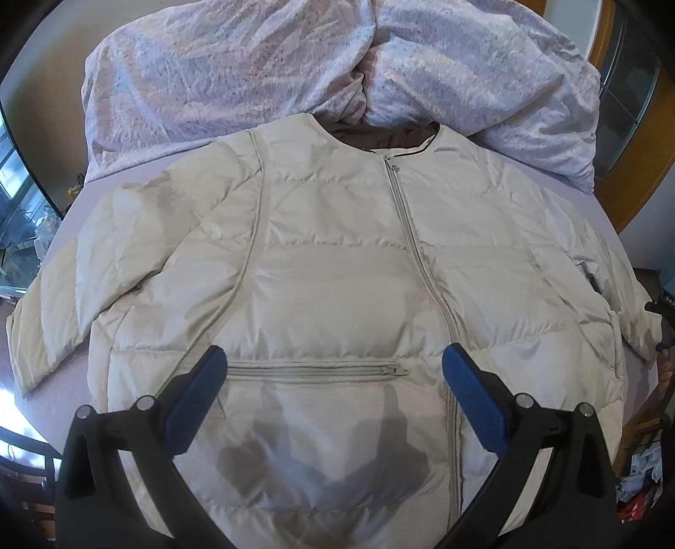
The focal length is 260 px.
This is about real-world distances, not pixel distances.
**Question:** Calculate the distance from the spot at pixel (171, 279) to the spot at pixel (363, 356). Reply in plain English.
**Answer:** A string stretched from the spot at pixel (171, 279) to the spot at pixel (363, 356) would measure 16.3 centimeters.

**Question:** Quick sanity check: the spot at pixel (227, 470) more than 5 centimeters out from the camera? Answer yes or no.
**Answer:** yes

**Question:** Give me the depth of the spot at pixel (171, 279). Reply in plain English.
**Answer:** Measured from the camera, the spot at pixel (171, 279) is 18.4 centimeters away.

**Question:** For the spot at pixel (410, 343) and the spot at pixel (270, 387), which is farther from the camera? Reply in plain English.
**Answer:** Of the spot at pixel (410, 343) and the spot at pixel (270, 387), the more distant from the viewpoint is the spot at pixel (410, 343).

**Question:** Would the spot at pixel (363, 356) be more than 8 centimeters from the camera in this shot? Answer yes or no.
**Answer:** yes

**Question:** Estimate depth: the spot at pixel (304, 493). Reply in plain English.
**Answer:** From the look of it, the spot at pixel (304, 493) is 11.0 centimeters from the camera.

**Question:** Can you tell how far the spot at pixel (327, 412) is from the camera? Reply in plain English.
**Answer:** Relative to the camera, the spot at pixel (327, 412) sits at a depth of 13.6 centimeters.

